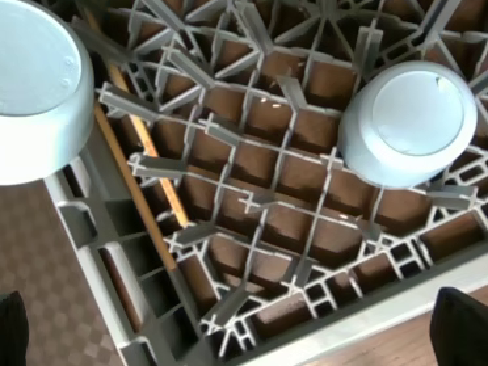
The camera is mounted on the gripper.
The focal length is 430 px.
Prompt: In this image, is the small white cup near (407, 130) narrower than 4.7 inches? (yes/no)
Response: yes

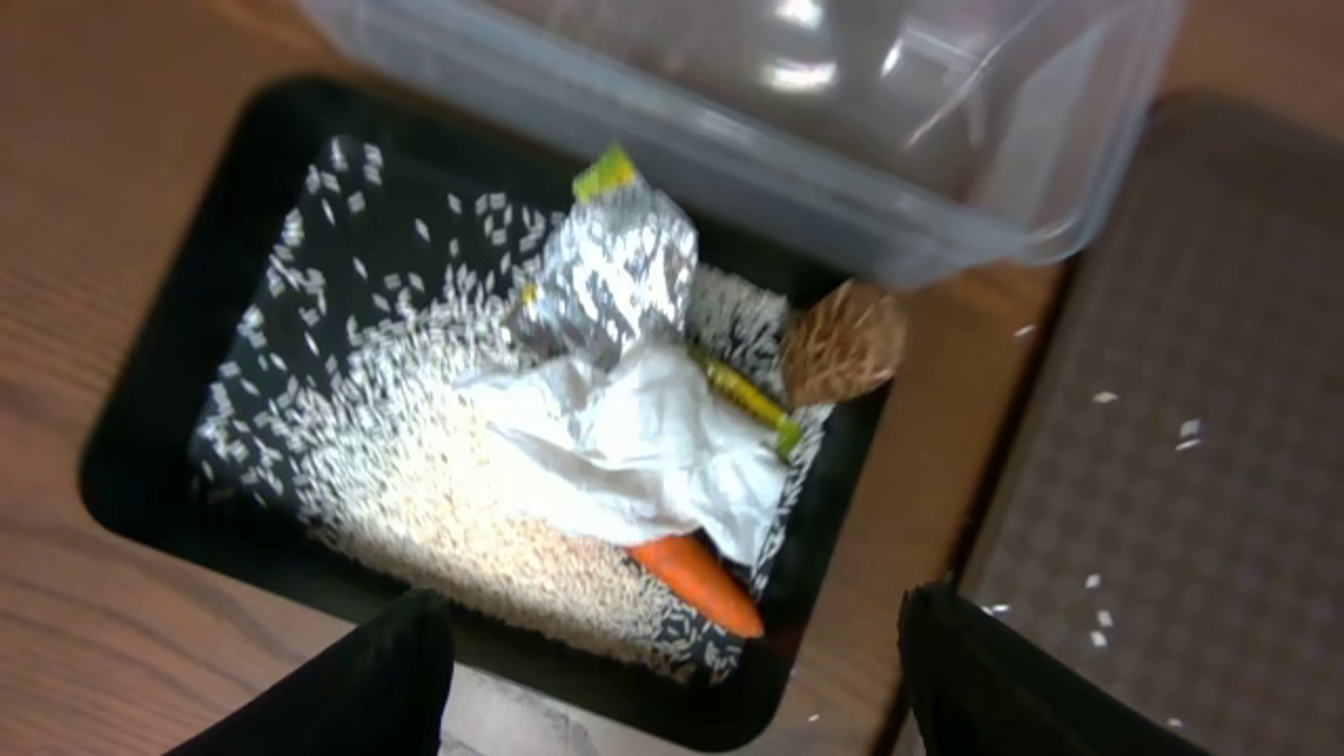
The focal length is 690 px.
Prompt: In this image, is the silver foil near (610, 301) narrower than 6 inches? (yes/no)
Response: yes

